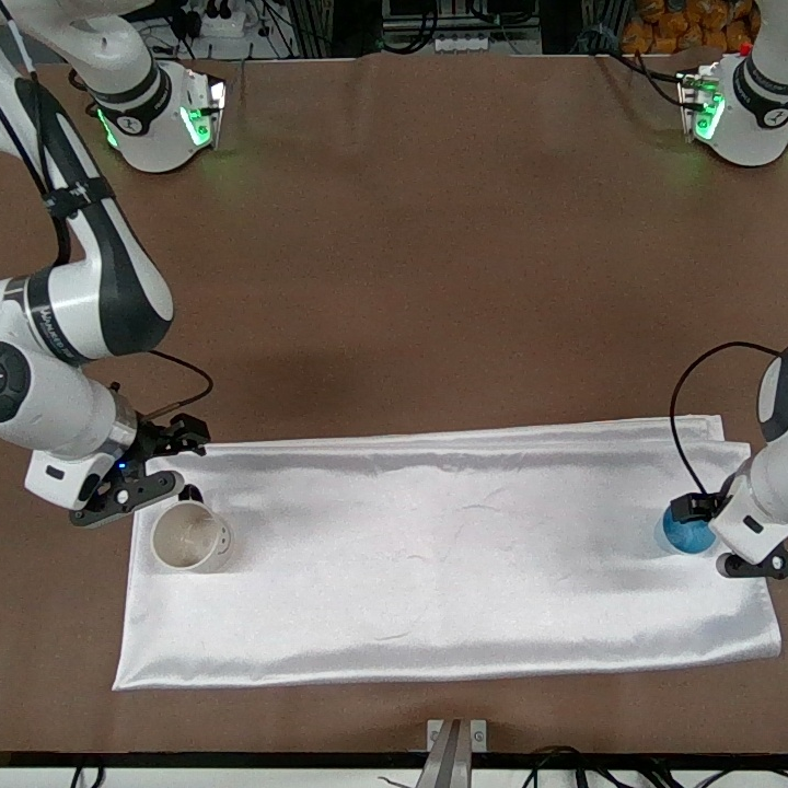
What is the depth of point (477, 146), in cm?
127.1
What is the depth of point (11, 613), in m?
1.020
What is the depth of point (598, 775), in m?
0.942
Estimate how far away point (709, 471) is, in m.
1.061
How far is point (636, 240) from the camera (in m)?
1.209
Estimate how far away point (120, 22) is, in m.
1.064
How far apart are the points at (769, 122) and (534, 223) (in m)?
0.408
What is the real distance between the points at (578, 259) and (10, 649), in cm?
102.6
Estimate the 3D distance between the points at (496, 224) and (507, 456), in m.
0.409
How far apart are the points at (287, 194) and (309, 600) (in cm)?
68.7
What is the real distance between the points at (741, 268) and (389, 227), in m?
0.588
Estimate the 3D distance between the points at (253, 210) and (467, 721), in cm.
88.0
